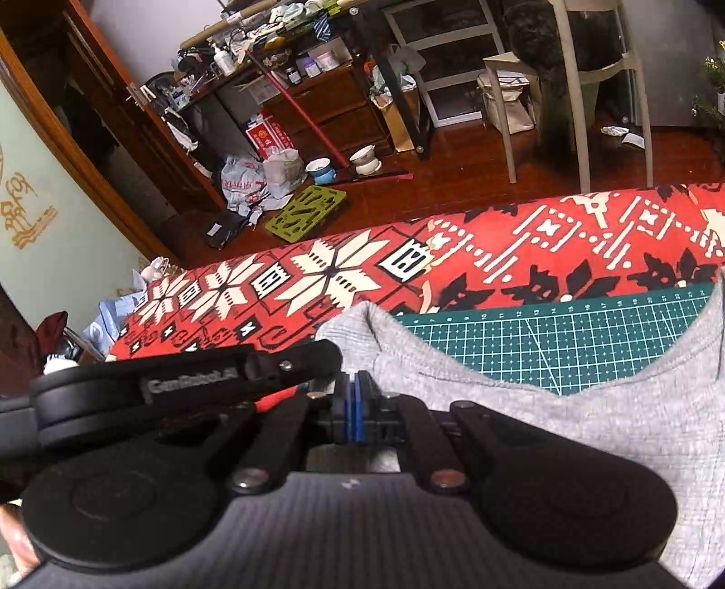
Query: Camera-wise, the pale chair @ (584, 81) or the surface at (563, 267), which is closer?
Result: The surface at (563, 267).
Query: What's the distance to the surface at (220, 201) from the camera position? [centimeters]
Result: Roughly 182.3cm.
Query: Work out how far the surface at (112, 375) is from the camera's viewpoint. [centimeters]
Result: Roughly 7.4cm.
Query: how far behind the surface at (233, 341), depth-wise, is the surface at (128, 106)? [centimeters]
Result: Roughly 136.7cm.
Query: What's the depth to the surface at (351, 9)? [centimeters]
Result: Roughly 85.4cm.
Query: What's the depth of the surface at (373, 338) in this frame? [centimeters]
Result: Roughly 17.7cm.
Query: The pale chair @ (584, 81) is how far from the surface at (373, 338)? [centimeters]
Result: Roughly 76.9cm.
